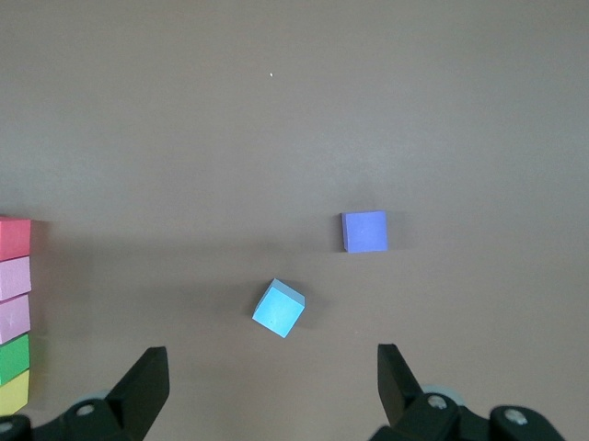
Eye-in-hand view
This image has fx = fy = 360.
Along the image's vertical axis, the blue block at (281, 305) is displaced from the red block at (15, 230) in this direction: down.
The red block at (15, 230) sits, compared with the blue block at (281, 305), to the left in the photo.
